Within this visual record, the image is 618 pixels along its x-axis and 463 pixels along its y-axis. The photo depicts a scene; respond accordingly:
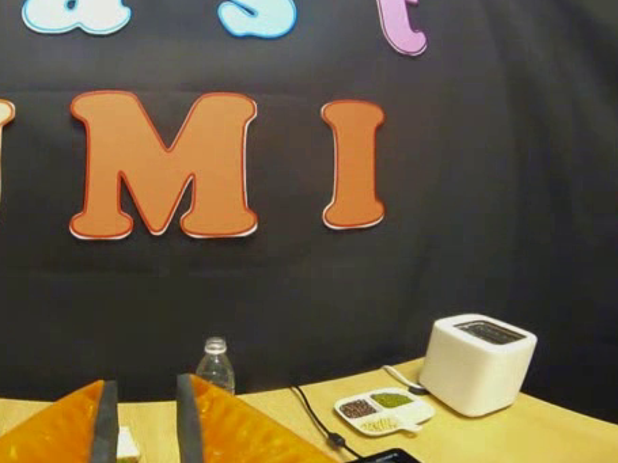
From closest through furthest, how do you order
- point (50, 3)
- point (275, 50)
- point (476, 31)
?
point (50, 3) → point (275, 50) → point (476, 31)

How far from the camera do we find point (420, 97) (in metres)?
0.973

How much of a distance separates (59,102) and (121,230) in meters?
0.296

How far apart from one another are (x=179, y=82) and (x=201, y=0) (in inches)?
8.18

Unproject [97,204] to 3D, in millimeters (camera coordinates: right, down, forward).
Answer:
(-378, -50, 710)

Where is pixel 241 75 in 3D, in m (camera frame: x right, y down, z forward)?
(-0.120, -0.345, 0.795)

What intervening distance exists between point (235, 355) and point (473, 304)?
2.078ft

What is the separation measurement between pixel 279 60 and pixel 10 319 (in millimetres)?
805

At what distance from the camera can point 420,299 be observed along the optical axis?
3.372 ft

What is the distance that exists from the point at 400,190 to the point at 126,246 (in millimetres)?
595

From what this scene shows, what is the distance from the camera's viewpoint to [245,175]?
32.45 inches

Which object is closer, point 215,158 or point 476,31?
point 215,158

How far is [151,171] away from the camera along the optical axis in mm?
742

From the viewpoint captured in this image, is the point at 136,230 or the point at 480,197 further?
the point at 480,197

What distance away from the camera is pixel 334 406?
0.773 m

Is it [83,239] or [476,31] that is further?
[476,31]

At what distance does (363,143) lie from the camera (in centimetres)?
91.1

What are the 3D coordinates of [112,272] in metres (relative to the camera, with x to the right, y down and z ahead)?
(-0.360, 0.095, 0.749)

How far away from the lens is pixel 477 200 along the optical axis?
1.068 meters

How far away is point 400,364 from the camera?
38.38 inches

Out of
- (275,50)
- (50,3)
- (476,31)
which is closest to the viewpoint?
(50,3)

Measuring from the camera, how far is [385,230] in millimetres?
957

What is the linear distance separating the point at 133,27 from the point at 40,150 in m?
0.325
